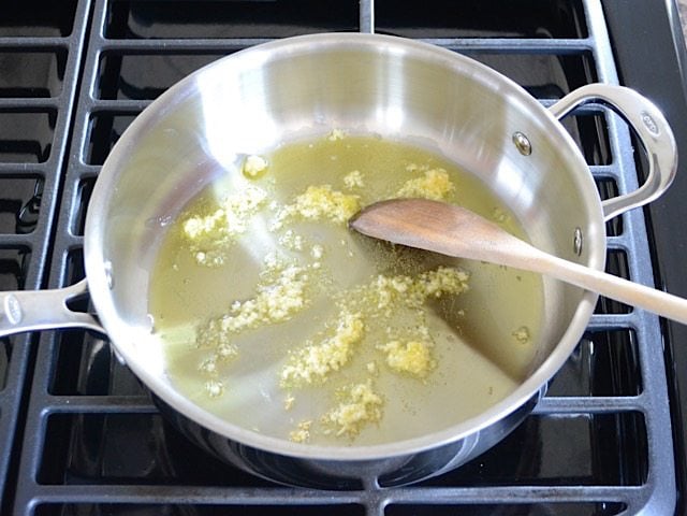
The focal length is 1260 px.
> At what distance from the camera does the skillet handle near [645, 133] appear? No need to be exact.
0.66 m.
